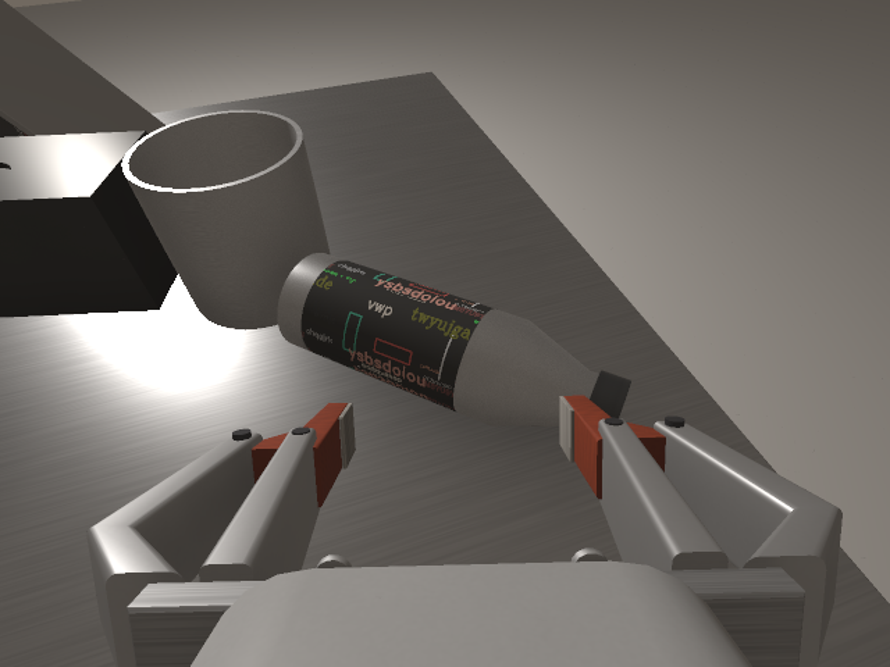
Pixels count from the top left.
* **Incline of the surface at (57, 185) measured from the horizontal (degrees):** 0
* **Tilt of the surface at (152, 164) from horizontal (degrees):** 90
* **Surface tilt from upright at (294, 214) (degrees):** 0
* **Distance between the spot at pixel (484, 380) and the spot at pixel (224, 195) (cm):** 15
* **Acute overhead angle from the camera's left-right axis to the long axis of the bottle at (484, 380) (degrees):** 28
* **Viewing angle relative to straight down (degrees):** 44
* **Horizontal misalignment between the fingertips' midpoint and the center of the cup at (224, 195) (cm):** 20
